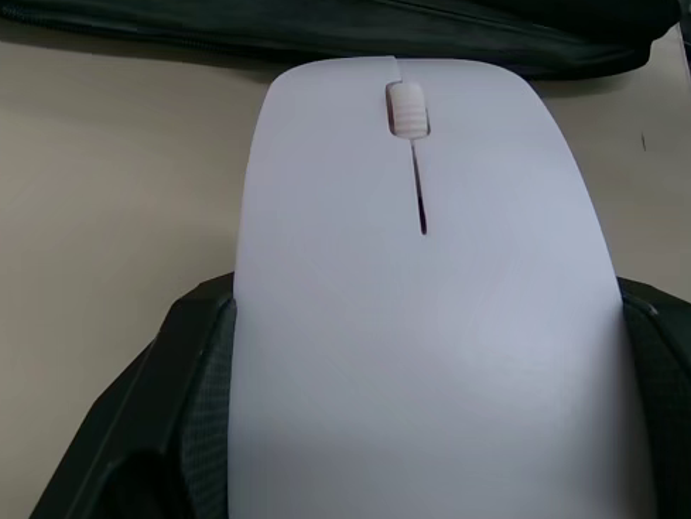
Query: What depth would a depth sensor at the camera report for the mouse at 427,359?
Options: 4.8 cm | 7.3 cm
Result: 7.3 cm
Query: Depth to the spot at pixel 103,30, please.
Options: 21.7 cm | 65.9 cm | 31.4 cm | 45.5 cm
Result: 21.7 cm
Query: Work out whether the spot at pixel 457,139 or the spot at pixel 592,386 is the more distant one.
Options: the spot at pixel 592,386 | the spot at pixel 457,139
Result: the spot at pixel 457,139
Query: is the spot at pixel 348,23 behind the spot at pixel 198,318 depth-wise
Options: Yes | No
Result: Yes
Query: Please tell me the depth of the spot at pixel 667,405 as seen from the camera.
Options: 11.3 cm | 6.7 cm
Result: 6.7 cm
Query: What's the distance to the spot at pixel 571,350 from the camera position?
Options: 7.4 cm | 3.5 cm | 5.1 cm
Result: 7.4 cm
